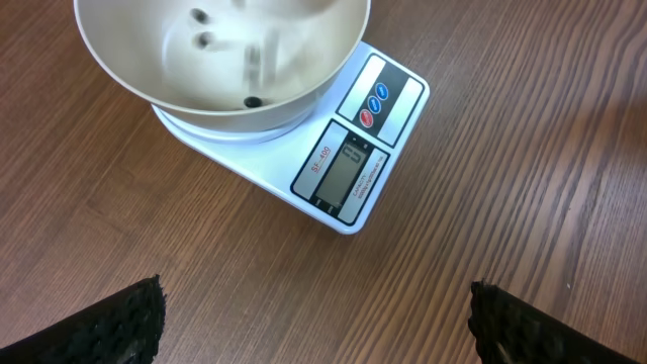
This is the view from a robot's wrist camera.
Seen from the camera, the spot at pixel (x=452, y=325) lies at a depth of 25.3 centimetres.
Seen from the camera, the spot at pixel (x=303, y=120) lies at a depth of 25.7 centimetres.
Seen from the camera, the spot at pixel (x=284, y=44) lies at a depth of 25.5 centimetres.
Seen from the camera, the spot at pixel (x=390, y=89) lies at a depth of 27.6 centimetres.
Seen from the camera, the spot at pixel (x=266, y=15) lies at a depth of 25.8 centimetres.
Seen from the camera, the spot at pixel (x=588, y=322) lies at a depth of 26.5 centimetres.
